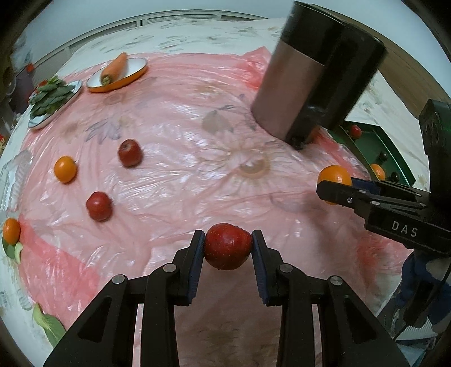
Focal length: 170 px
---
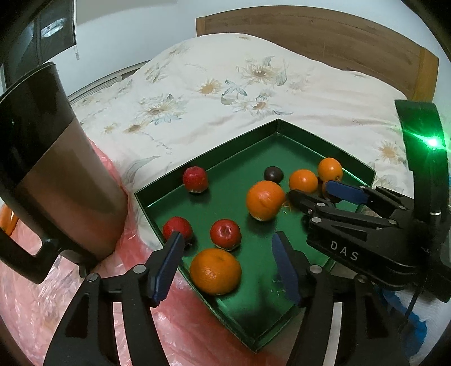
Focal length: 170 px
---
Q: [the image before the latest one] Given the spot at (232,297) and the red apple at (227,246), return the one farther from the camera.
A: The spot at (232,297)
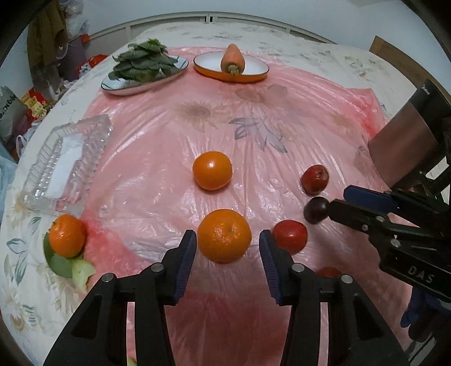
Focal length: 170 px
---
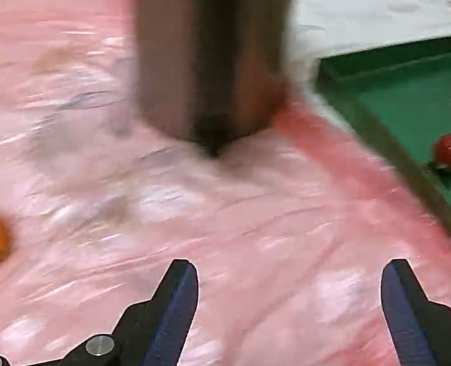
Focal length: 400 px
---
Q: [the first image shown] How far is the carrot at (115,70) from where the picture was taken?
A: Roughly 264 millimeters
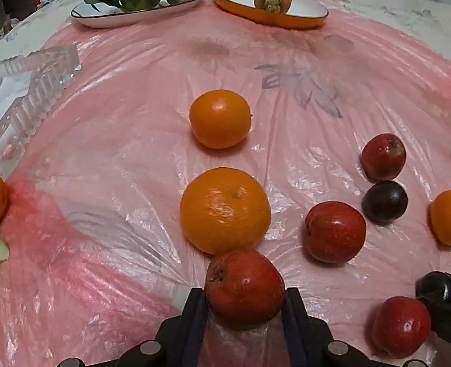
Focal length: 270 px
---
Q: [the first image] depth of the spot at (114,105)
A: Roughly 246 millimeters
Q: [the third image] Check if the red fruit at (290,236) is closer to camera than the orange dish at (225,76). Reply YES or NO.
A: YES
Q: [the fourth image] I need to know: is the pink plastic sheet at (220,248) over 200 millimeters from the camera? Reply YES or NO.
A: YES
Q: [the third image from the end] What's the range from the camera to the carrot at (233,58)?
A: Roughly 262 millimeters
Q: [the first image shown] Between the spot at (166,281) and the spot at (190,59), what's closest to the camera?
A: The spot at (166,281)
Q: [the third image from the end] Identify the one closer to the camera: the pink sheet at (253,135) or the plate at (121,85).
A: The pink sheet
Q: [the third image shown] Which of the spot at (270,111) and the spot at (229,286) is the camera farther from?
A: The spot at (270,111)
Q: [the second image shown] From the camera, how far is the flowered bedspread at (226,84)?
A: Roughly 484 millimeters
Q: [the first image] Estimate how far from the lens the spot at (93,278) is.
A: Roughly 122 millimeters
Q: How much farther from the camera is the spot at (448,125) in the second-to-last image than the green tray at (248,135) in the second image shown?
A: 56 millimeters
